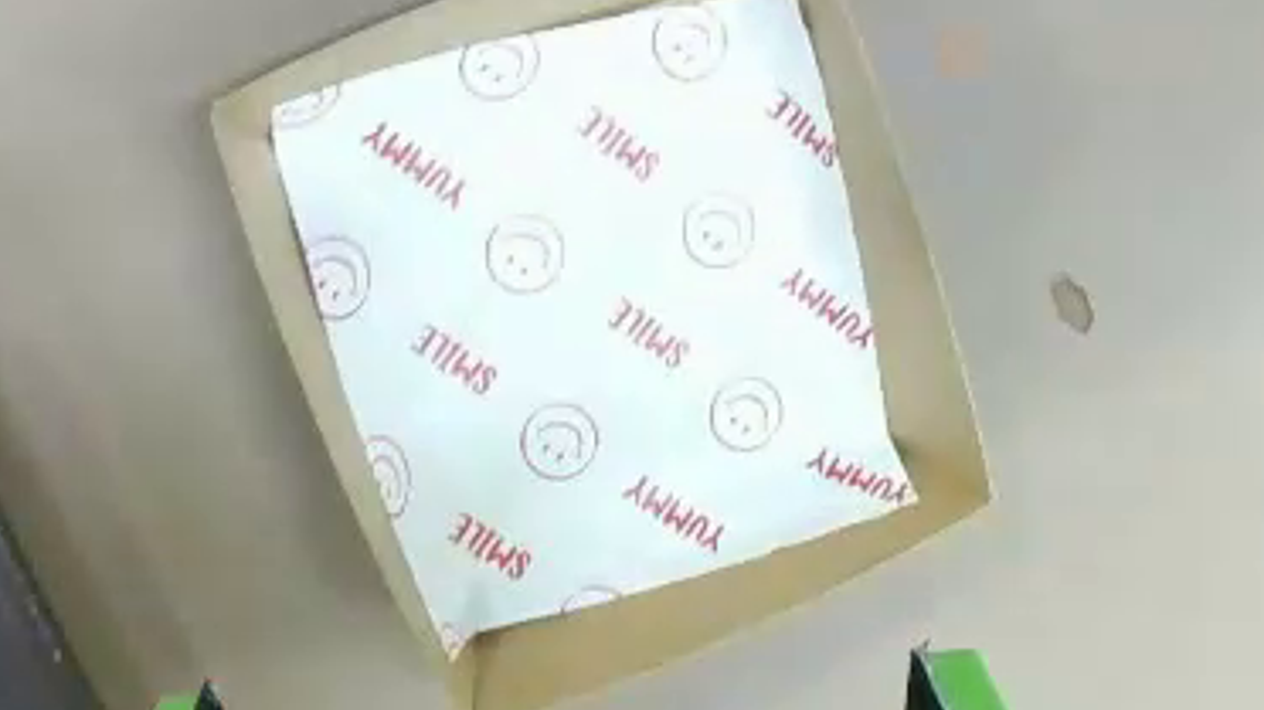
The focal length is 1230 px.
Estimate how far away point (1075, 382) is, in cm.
30.3
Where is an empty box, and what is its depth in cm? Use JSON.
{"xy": [603, 307], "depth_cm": 27.7}
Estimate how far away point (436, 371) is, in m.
0.27
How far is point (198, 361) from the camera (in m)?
0.26
